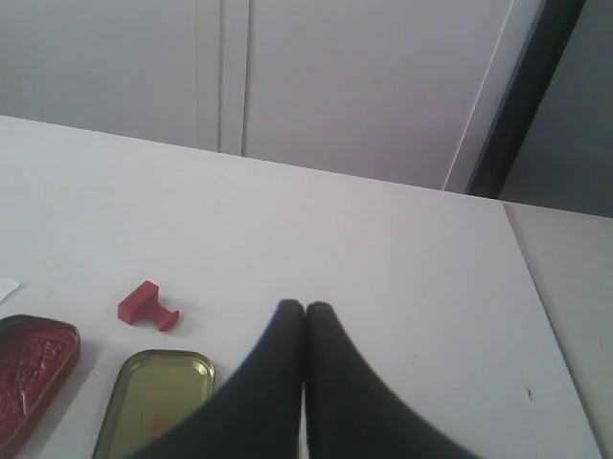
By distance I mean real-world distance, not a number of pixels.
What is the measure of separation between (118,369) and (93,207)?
26.0 centimetres

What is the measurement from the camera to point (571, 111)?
0.81 metres

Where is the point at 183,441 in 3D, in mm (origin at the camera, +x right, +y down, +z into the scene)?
(-15, 29, 59)

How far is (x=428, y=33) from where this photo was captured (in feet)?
2.48

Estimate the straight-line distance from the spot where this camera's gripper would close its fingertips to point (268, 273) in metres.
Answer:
0.45

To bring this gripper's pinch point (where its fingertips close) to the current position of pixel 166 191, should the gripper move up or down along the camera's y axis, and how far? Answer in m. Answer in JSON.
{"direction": "up", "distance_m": 0.056}

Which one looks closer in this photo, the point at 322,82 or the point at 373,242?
the point at 373,242

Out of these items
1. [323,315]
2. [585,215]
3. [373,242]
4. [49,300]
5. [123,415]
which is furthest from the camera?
[585,215]

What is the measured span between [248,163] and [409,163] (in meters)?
0.31

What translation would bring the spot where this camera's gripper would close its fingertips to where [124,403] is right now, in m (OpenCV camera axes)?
(-0.161, 0.138, 0.298)

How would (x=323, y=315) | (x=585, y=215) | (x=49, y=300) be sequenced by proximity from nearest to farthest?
(x=323, y=315), (x=49, y=300), (x=585, y=215)

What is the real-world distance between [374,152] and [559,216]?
318 mm

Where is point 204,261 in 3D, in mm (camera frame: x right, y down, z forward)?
(-122, 65, 570)

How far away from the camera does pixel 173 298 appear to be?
1.704 feet

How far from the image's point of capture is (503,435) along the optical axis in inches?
17.12

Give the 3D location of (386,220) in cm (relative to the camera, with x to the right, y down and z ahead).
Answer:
(11.6, 1.8, 67.7)

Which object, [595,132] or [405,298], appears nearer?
[405,298]

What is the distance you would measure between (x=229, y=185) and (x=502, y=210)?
0.42 m

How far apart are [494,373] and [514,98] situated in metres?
0.47

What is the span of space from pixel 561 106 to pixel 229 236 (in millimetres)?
603

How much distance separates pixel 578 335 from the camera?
0.54 meters

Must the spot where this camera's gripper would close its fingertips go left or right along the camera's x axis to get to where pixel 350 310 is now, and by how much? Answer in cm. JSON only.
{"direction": "right", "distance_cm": 4.9}

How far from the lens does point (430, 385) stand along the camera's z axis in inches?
18.41

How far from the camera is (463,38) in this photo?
755 mm

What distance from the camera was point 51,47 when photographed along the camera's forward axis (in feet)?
2.81

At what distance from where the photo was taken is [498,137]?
809mm

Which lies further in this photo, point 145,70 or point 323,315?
point 145,70
